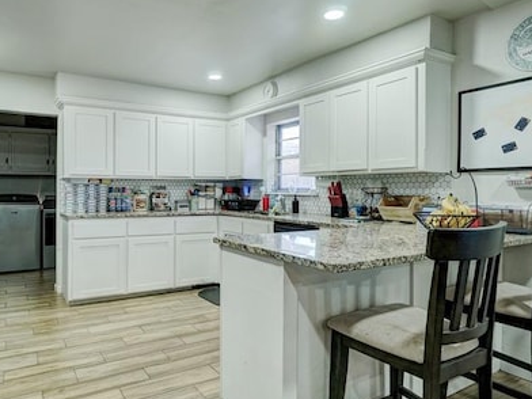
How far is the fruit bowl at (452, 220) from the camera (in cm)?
192.6
